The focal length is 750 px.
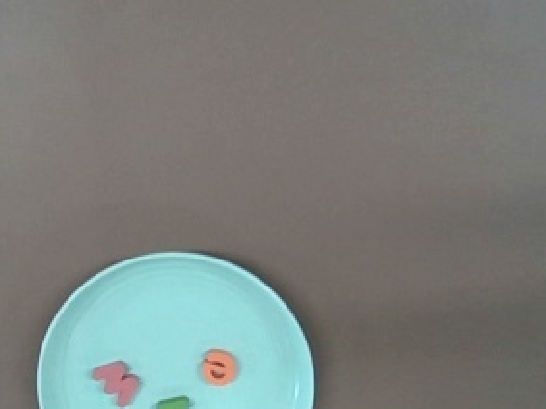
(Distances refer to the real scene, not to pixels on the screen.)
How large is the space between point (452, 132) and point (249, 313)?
191 millimetres

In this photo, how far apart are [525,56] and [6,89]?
1.187ft

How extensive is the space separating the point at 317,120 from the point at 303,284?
0.118 metres

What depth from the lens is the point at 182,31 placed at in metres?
0.517

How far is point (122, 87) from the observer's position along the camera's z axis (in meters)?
0.519

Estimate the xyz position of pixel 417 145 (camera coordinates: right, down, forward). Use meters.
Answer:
(0.100, -0.041, 0.540)

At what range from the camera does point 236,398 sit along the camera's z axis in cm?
55.1

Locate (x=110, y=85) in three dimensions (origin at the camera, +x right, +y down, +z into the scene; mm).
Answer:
(-114, -84, 519)

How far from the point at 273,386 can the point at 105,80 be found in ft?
0.828

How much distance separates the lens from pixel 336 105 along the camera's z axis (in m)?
0.532

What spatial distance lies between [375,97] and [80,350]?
0.913 ft

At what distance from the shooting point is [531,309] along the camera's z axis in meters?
0.562

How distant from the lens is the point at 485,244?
0.553m

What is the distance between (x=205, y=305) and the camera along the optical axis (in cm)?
53.9

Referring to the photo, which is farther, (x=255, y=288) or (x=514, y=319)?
(x=514, y=319)

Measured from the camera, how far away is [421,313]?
55.7 cm

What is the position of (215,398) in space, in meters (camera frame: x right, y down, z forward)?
(-0.044, 0.144, 0.550)

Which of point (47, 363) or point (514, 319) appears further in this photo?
point (514, 319)

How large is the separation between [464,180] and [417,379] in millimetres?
149

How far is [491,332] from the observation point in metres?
0.563
